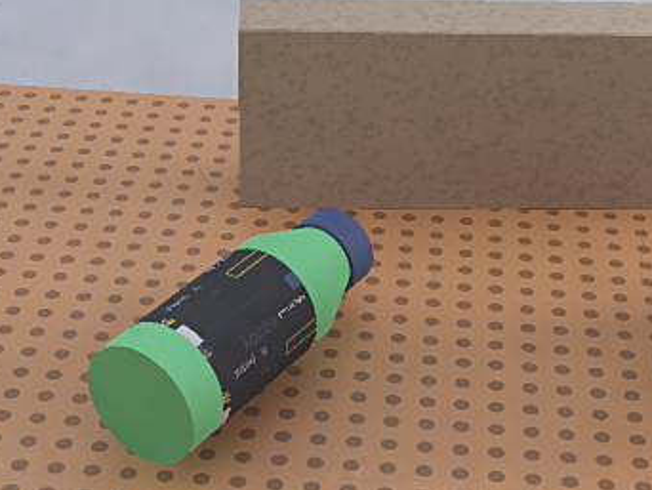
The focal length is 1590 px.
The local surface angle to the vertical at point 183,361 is 56 deg.
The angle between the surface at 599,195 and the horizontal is 90 deg.
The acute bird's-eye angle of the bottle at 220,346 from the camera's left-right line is 56 deg.
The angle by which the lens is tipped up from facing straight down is 57 deg.
